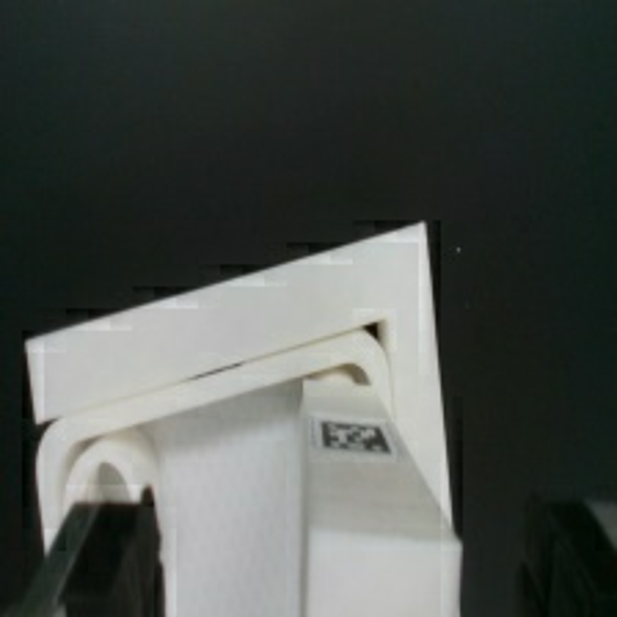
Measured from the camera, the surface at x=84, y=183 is 21.1 cm away.
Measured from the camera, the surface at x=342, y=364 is 19.1 cm away.
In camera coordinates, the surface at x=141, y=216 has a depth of 21.2 cm.
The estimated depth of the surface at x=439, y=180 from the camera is 21.6 cm.
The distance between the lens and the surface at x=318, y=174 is 21.4 cm.
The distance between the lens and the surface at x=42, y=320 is 21.2 cm.
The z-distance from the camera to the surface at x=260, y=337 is 18.8 cm.
